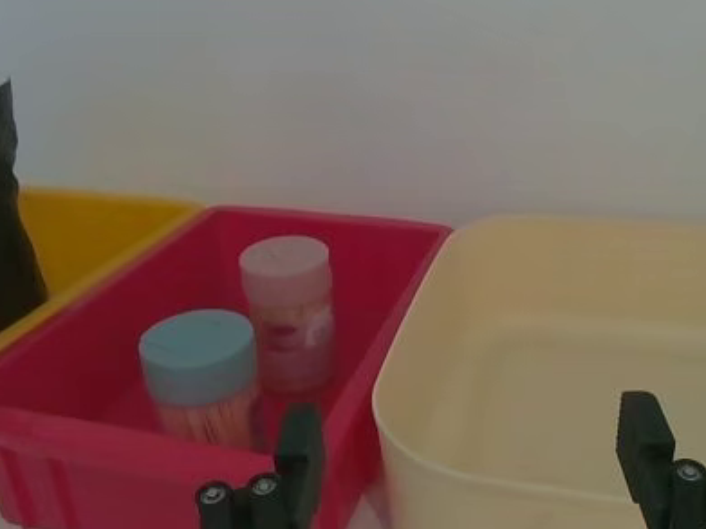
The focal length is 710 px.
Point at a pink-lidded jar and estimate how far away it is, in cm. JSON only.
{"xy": [286, 271], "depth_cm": 37.5}
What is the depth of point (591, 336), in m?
0.455
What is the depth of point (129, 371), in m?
0.407
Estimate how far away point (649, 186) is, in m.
0.460
